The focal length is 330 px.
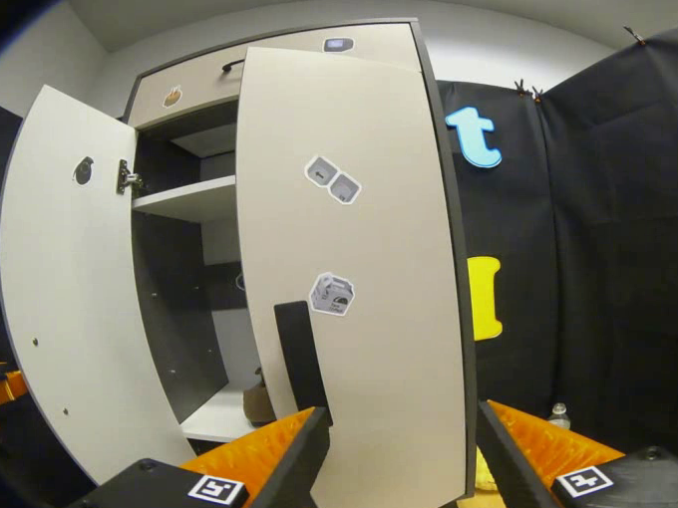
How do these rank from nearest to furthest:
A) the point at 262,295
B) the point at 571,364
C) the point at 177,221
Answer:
1. the point at 262,295
2. the point at 177,221
3. the point at 571,364

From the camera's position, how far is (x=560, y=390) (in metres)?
0.997

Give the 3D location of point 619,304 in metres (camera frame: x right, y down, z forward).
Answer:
(0.898, 0.179, 0.729)

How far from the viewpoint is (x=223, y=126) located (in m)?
0.518

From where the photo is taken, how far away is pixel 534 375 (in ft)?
3.400

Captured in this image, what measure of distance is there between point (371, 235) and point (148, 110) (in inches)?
17.58

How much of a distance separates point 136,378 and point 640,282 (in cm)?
123.8

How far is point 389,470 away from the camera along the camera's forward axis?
357 mm

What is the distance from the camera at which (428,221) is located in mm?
384

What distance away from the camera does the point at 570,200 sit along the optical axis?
0.954 metres

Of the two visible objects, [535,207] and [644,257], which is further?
[535,207]

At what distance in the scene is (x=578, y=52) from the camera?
1118 millimetres

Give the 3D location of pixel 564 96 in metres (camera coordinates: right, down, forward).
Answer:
(0.825, -0.718, 0.860)

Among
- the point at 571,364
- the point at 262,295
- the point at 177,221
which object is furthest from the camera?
the point at 571,364

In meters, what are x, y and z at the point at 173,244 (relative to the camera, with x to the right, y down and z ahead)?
(-0.337, -0.025, 0.589)

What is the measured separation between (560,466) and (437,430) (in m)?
0.387

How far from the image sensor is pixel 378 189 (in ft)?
1.205

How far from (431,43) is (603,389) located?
1.765 m

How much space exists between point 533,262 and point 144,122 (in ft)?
4.145

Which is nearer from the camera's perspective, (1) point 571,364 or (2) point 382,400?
(2) point 382,400

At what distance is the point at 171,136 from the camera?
0.504 m

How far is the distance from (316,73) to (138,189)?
346 mm

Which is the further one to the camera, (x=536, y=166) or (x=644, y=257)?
(x=536, y=166)
